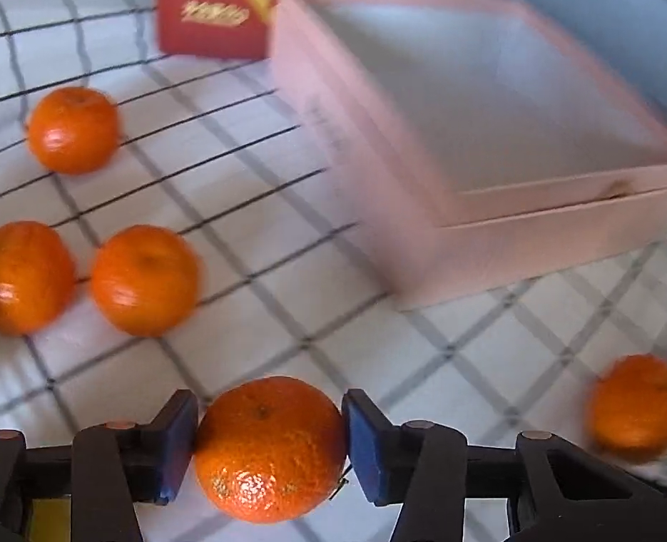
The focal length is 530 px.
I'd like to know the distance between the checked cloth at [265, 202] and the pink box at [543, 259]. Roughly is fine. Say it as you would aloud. fourteen centimetres
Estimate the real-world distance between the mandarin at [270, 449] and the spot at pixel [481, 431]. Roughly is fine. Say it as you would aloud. eleven centimetres
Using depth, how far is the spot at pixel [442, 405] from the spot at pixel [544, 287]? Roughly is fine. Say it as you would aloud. nine centimetres
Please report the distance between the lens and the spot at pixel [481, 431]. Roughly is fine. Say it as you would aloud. twenty centimetres
